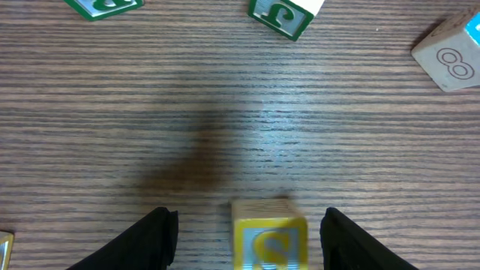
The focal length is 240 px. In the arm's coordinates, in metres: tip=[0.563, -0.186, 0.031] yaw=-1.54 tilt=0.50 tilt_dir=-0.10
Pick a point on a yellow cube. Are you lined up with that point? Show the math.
Yellow cube: at (269, 239)
Going straight down, the gripper lands at: (238, 221)
Gap right in the picture ≈ 0.013 m
Gap up in the picture ≈ -0.006 m
Picture right, in the arm's axes = (cos(yaw), sin(yaw)) = (cos(-1.54), sin(-1.54)) = (0.031, -1.000)
Picture up, in the arm's axes = (-sin(yaw), cos(yaw)) = (1.000, 0.031)
Move = gap right × picture right + gap up × picture up = 0.013 × (0.031, -1.000) + (-0.006) × (1.000, 0.031) = (-0.006, -0.013) m
Goal = tip + move = (0.563, -0.186) + (-0.006, -0.013) = (0.557, -0.199) m
Length of the move = √((-0.006)² + (-0.013)²) = 0.014 m
Lined up (within 0.02 m)? 0.014 < 0.02, so yes
